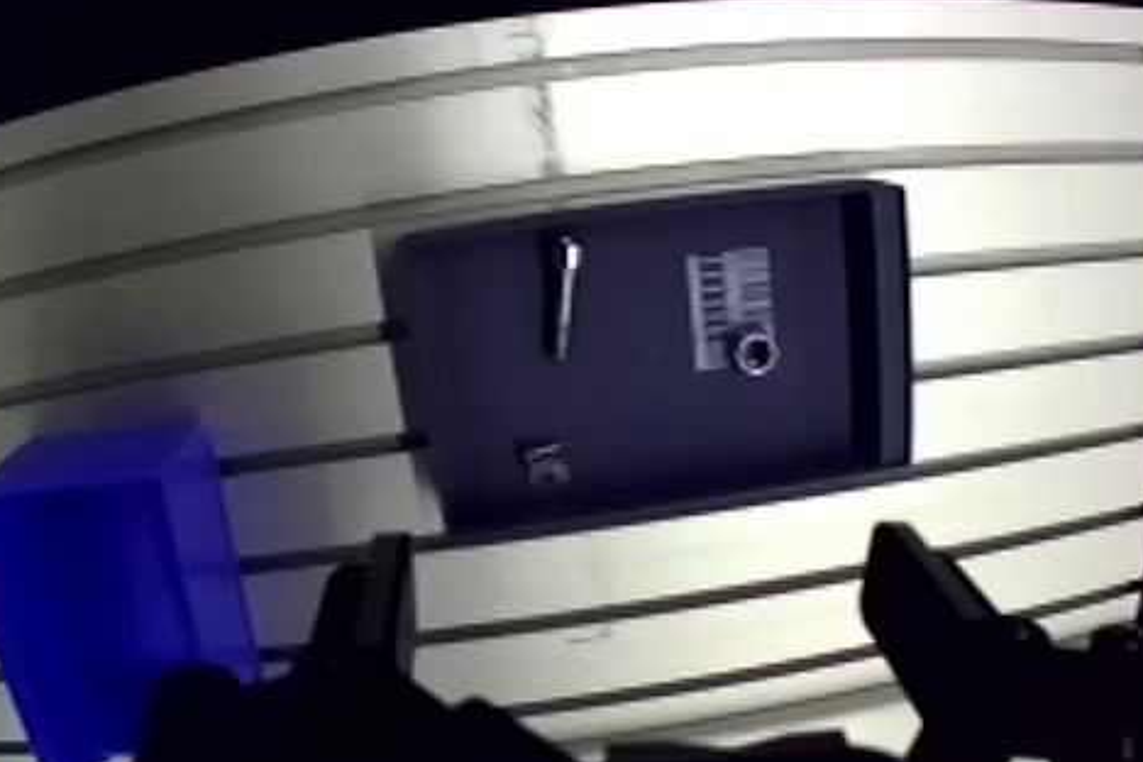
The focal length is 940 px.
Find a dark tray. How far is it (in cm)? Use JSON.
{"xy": [675, 433], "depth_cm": 40.5}
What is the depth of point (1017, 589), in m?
0.443
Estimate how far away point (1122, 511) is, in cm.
43.5
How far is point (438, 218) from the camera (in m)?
0.378
